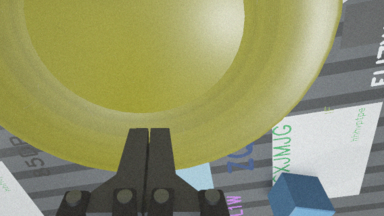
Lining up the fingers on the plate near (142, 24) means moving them 9 millimetres left and 13 millimetres up.
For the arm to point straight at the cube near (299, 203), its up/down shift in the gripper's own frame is 141 millimetres down.
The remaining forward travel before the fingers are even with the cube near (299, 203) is 67 millimetres.
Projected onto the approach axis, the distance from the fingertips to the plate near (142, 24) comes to 90 millimetres.
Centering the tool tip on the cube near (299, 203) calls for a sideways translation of 121 millimetres right.
